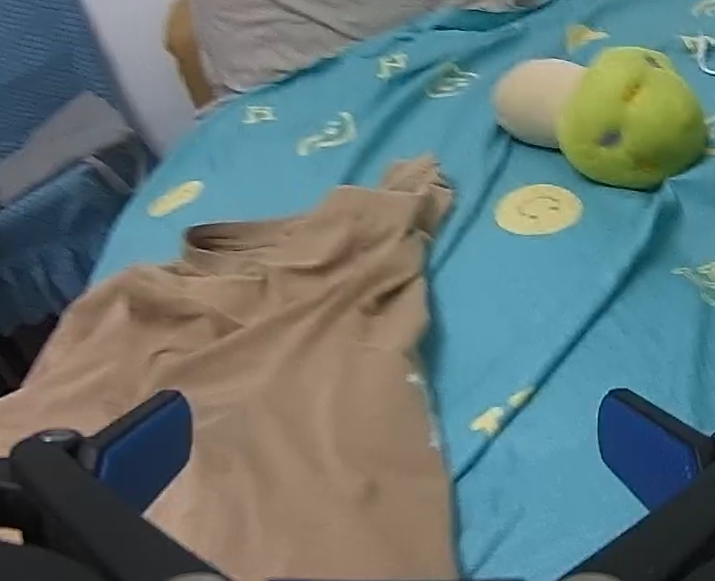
**If I'm looking through this camera, how far away is the surface at (642, 252) (inches)?**
16.7 in.

**Range to the surface at (1, 72) (inches)?**
49.9 in.

**i need the depth for the surface at (658, 363)
Give it in inches.**
13.6 in.

**Please report the distance between the lens and the surface at (294, 496). Give it in inches.**
12.7 in.

**Depth to the surface at (462, 17), please. Give it in inches.**
36.3 in.

**I'd like the distance from the camera to the surface at (477, 121). Give it in inches.**
25.7 in.

**What depth would a depth sensor at the camera report for the surface at (686, 380) (inches)?**
12.9 in.

**Measure how far the surface at (658, 363) and the surface at (642, 252) are from each other. Give it in inches.**
4.2 in.

